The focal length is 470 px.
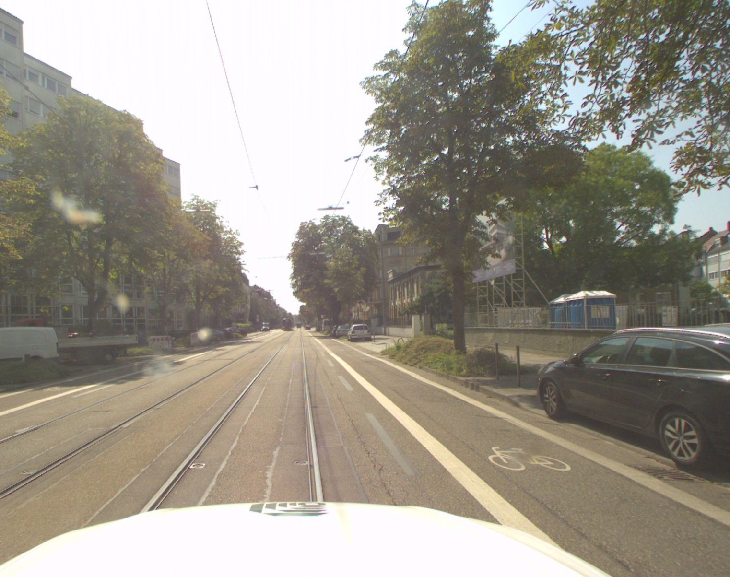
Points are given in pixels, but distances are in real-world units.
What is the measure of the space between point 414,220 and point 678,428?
11577mm

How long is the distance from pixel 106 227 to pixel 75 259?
10.5 feet

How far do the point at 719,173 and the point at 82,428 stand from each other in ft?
32.3

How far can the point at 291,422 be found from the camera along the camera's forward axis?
7.18 m

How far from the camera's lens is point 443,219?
1773 cm

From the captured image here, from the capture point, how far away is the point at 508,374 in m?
13.0

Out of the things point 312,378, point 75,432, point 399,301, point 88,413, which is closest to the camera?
point 75,432

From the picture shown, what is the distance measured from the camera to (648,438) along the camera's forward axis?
6251mm

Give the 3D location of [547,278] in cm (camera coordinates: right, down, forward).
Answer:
(1382, -60, 4005)

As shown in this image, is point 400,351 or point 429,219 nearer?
point 429,219

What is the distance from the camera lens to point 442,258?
14.8m

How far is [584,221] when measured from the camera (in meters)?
34.2

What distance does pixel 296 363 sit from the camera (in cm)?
1778

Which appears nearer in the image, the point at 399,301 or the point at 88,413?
the point at 88,413

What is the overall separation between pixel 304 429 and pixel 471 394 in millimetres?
5086

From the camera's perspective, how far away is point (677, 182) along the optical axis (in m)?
7.11

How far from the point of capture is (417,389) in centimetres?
1074

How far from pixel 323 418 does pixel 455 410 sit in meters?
2.47

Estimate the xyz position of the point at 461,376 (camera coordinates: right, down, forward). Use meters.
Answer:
(2.46, 2.36, 13.06)

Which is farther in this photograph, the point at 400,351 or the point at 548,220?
the point at 548,220

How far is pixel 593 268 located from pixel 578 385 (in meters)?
31.5

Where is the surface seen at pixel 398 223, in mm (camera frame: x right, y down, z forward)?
(955, -2102, 16267)

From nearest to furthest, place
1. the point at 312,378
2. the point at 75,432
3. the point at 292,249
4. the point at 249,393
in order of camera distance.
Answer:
the point at 75,432, the point at 249,393, the point at 312,378, the point at 292,249
